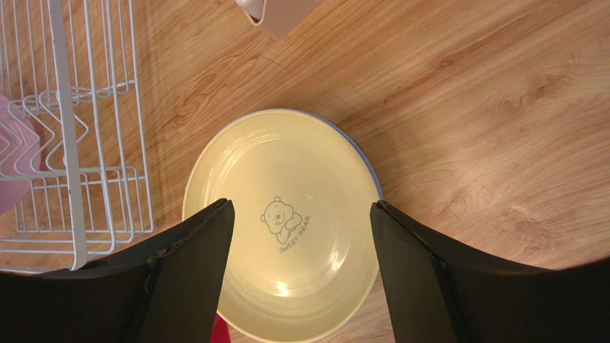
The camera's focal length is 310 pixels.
Prompt: So how far away from us is point 489,65 in this picture?
Response: 239 mm

Prompt: Need depth of the tan-yellow plate at 286,286 from the camera.
Response: 297 mm

Prompt: In terms of distance from the camera, by what margin does point 121,203 exceed point 325,252?
Response: 111 mm

Prompt: What is the true 3D distance from point 39,191 to point 225,143?
Response: 362 mm

Prompt: Work out how far point 325,252 is from the tan-yellow plate at 286,286.
Response: 54 mm

